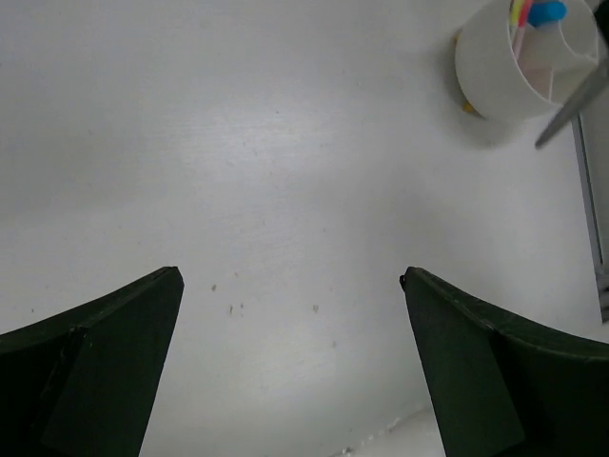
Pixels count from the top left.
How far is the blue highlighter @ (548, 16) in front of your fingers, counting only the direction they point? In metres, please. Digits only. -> 0.324
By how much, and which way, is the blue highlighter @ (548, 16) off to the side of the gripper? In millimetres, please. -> right 252
